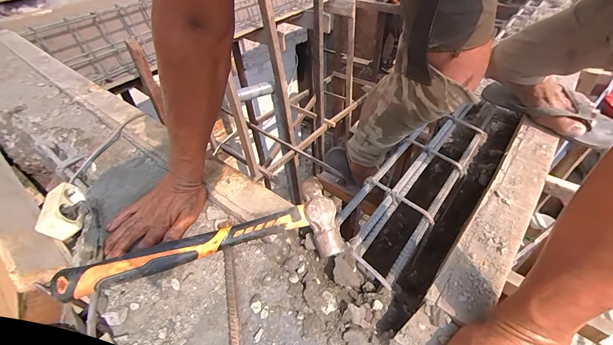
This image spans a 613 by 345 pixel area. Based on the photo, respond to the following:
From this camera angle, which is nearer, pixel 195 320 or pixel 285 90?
pixel 195 320

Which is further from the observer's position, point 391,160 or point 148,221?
point 391,160

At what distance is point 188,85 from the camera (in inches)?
13.49

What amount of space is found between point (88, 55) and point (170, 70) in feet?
5.932

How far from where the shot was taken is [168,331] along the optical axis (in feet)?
1.125

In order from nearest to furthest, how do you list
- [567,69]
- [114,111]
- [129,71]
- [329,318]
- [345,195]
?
[329,318] < [567,69] < [114,111] < [345,195] < [129,71]

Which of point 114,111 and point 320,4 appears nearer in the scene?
point 114,111

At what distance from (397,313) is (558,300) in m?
0.185

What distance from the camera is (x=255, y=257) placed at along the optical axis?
407 millimetres

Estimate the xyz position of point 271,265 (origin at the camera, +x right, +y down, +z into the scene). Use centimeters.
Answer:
(-4.9, 12.9, 39.5)

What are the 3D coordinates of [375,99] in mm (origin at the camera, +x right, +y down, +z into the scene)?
(138, -145, 568)

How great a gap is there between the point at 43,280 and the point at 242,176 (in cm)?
34.5

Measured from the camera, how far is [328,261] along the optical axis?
1.388ft

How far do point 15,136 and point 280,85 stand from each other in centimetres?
198.0

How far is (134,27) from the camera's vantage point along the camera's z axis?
175.4cm

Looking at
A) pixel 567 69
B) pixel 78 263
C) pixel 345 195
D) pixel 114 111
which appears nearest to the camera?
pixel 78 263

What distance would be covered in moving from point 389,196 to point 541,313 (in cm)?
28.2

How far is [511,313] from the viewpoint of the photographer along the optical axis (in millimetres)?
272

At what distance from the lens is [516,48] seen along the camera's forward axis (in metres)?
0.527

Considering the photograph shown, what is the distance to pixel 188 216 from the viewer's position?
443mm

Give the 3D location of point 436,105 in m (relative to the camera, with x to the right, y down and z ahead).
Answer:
(0.205, -0.106, 0.447)

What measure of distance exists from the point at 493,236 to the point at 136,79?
2092 millimetres

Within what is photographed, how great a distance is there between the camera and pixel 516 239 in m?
0.389
